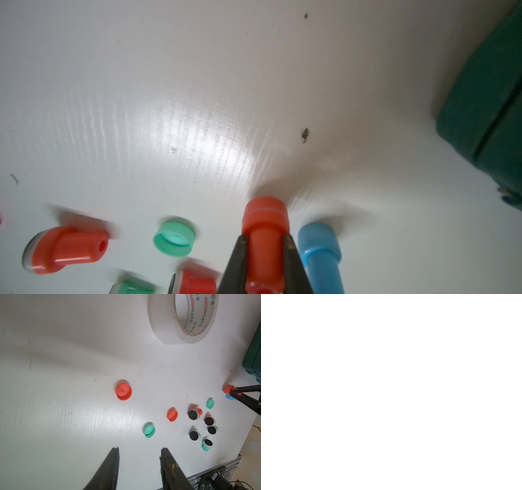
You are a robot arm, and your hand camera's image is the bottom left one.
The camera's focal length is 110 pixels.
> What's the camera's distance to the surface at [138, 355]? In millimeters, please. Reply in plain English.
The camera sees the surface at [138, 355] at a depth of 176 millimeters.
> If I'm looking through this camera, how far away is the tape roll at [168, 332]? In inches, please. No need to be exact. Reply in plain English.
The tape roll at [168, 332] is at a depth of 6 inches.
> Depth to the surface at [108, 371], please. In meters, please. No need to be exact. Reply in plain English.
The estimated depth of the surface at [108, 371] from the camera is 0.17 meters.
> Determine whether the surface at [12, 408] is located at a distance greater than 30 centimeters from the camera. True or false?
False.
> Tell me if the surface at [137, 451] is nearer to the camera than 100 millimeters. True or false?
False.
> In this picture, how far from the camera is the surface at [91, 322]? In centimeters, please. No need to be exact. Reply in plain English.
The surface at [91, 322] has a depth from the camera of 14 centimeters.
